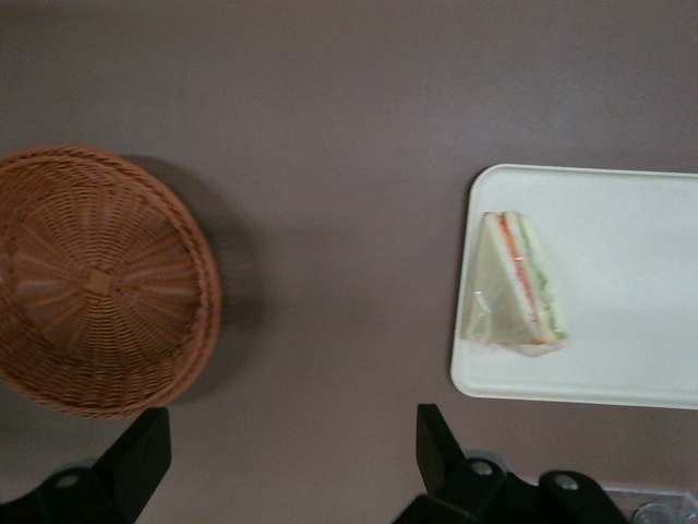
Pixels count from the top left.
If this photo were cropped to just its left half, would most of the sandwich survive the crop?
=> No.
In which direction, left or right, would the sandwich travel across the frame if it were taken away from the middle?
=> Right.
